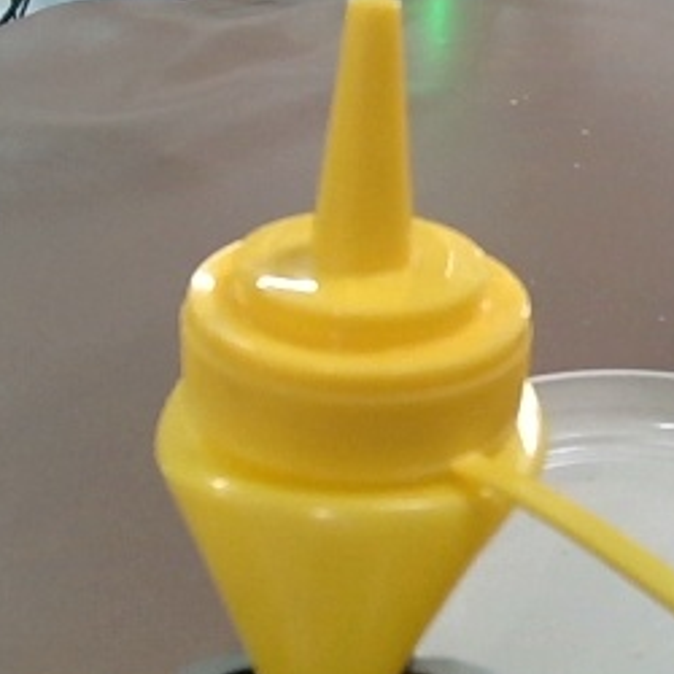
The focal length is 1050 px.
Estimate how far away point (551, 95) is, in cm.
75.1
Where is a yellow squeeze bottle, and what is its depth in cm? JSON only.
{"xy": [354, 335], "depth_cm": 10.1}
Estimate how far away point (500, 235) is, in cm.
54.3
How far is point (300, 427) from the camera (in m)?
0.099
